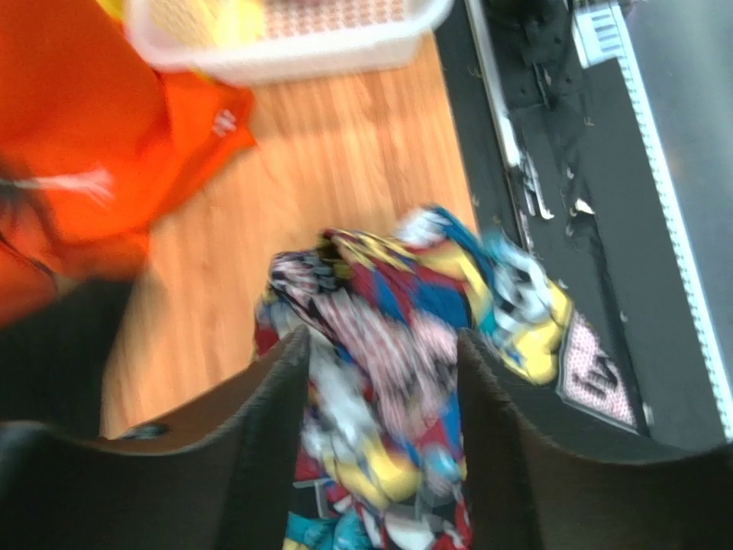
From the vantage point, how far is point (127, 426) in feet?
1.579

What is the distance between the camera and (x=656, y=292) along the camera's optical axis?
0.401m

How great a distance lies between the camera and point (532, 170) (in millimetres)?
437

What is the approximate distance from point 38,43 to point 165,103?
103 mm

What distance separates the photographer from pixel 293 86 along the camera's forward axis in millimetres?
493

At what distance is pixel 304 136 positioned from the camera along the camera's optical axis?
48.4 centimetres

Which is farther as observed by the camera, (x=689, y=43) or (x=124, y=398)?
(x=124, y=398)

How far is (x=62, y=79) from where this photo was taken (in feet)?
1.232

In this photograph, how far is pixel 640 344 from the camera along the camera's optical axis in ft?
1.307

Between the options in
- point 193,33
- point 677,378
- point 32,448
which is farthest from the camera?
point 193,33

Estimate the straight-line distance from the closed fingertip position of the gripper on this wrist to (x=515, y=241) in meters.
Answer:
0.324

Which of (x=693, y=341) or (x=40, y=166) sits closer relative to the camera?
(x=693, y=341)

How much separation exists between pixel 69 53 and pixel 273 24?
0.212 metres

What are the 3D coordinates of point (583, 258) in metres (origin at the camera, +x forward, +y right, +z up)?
(0.418, 0.187, 0.014)

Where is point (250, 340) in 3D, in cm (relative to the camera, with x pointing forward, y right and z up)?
(46.8, -10.8, -6.1)

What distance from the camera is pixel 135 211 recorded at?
47.8 centimetres

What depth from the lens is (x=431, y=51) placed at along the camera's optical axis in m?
0.471

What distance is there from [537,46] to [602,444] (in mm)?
459

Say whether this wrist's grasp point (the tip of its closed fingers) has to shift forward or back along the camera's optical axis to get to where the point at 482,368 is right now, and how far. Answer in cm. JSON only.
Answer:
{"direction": "back", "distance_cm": 3.8}

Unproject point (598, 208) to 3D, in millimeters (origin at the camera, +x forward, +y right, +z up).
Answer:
(418, 200, 57)

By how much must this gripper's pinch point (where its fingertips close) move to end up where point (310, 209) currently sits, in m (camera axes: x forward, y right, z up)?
(0.325, -0.058, 0.082)

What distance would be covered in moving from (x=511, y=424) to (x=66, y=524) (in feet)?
0.210

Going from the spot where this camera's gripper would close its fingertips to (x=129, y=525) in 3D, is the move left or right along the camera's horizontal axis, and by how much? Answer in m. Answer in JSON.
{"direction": "left", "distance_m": 0.029}

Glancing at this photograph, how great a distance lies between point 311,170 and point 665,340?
1.135 ft

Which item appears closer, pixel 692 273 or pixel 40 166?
pixel 692 273

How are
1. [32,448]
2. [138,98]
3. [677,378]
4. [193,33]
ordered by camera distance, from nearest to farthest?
1. [32,448]
2. [677,378]
3. [138,98]
4. [193,33]

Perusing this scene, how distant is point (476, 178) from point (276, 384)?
38.8 centimetres
